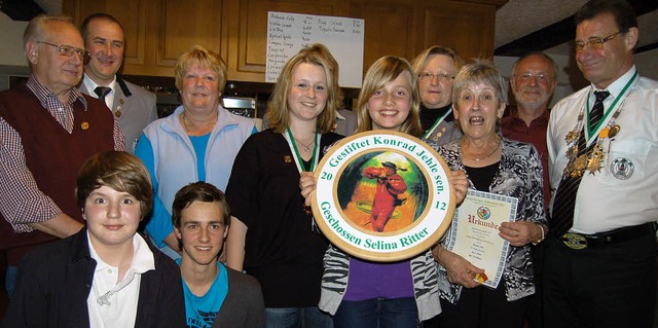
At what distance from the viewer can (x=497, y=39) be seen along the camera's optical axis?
6.64 m

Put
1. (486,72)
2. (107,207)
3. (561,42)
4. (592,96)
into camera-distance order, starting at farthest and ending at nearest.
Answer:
(561,42) > (592,96) > (486,72) > (107,207)

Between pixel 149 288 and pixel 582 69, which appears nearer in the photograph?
pixel 149 288

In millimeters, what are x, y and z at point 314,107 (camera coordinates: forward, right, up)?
(2020, -65, 246)

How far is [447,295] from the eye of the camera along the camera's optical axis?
6.48 ft

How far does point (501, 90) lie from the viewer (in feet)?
6.63

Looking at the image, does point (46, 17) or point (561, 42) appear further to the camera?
point (561, 42)

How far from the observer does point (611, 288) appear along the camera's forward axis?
2.11 meters

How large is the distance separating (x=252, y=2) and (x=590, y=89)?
2879 millimetres

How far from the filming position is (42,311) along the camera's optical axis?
1.55 m

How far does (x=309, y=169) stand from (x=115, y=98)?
1516 mm

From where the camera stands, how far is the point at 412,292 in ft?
5.84

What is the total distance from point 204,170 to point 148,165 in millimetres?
269

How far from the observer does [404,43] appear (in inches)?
173

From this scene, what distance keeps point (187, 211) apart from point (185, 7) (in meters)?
2.76

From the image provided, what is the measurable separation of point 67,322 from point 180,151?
951 mm

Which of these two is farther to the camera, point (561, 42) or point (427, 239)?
point (561, 42)

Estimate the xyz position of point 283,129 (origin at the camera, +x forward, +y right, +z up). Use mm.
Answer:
(2033, -200, 153)

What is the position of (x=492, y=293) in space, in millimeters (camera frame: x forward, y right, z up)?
(1918, 677, -535)

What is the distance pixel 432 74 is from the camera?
2.57 meters

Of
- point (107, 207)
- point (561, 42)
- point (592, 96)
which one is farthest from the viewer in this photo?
point (561, 42)

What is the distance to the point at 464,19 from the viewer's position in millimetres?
4473

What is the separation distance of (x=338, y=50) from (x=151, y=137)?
7.72ft
